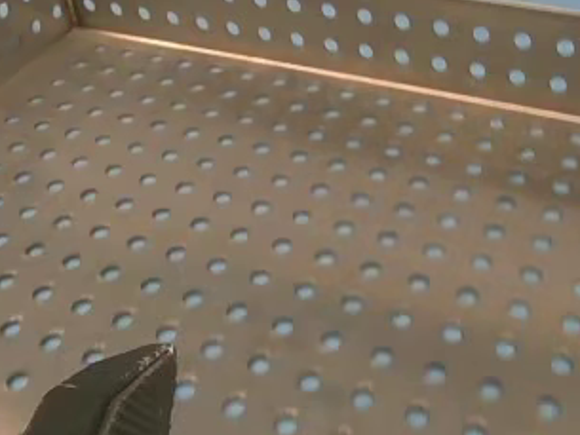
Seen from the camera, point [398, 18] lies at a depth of 32.4 centimeters.
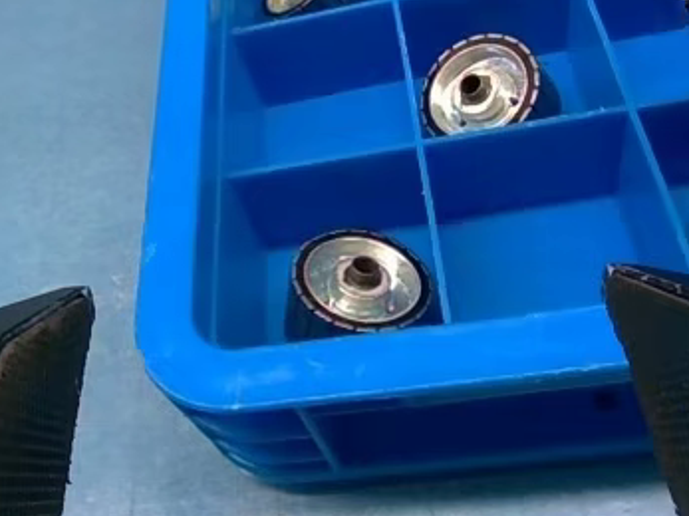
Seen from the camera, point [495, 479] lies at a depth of 22.3 centimeters.
